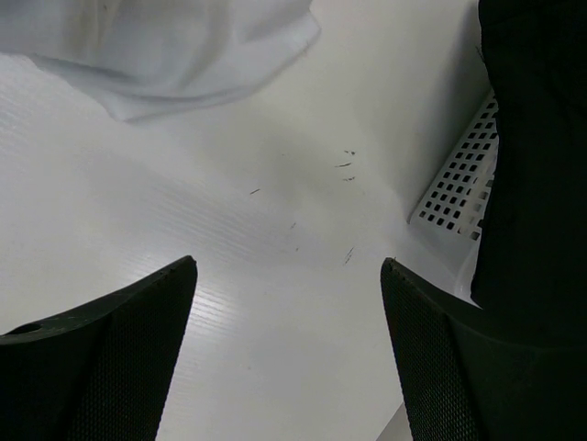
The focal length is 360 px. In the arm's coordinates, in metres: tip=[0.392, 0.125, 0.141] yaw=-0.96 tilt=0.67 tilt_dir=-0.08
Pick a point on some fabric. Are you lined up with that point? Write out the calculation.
Fabric: pixel (148, 57)
Going straight down, the gripper lands at: (213, 186)
Gap right in the picture ≈ -0.032 m
Gap up in the picture ≈ 0.083 m
Picture right, in the arm's axes = (cos(yaw), sin(yaw)) = (cos(-0.96), sin(-0.96)) = (0.574, -0.819)
Picture up, in the arm's axes = (-sin(yaw), cos(yaw)) = (0.819, 0.574)
Move = gap right · picture right + gap up · picture up = -0.032 · (0.574, -0.819) + 0.083 · (0.819, 0.574) = (0.050, 0.074) m
New position = tip + move = (0.392, 0.125) + (0.050, 0.074) = (0.442, 0.199) m
Distance to move = √(0.050² + 0.074²) = 0.089 m
Lined up (within 0.02 m)? 0.089 ≥ 0.02, so no
